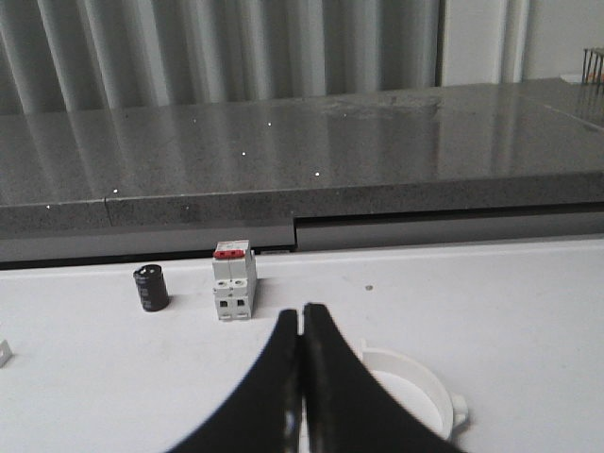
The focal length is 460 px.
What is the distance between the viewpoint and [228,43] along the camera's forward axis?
1.076 metres

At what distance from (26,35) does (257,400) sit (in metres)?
1.250

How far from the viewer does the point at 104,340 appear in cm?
48.4

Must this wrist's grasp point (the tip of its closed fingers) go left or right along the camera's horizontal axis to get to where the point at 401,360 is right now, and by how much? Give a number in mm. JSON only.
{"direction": "right", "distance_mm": 85}

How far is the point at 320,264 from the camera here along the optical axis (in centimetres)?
58.4

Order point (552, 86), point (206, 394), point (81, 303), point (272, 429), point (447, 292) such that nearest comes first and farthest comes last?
1. point (272, 429)
2. point (206, 394)
3. point (447, 292)
4. point (81, 303)
5. point (552, 86)

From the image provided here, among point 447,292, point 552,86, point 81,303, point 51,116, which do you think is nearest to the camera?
point 447,292

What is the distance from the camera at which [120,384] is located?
425 mm

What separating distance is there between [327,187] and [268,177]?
0.278 ft

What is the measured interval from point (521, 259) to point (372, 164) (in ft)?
0.706

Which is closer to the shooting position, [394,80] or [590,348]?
[590,348]

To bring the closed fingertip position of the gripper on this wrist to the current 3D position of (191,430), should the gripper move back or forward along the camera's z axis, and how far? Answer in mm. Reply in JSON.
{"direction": "forward", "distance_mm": 258}

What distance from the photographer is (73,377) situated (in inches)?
17.20

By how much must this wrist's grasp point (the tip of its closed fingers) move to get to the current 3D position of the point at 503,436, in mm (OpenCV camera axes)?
(149, 132, 232)

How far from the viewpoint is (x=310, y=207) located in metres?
0.567

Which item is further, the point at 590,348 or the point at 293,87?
the point at 293,87

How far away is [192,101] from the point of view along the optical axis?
114.2 cm

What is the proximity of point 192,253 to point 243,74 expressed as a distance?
629 mm

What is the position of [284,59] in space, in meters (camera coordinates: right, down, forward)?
(-0.034, -0.363, 1.087)

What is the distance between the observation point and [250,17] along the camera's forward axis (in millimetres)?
1027

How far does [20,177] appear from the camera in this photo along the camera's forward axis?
2.205 ft

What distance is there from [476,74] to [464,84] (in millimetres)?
32

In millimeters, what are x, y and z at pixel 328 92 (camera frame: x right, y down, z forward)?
(71, -292, 1098)

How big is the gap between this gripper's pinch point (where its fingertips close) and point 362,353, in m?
0.317

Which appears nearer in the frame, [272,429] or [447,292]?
[272,429]

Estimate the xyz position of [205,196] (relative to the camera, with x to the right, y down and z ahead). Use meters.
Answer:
(-0.113, -0.023, 0.563)

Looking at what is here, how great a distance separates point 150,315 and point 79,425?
0.469 feet
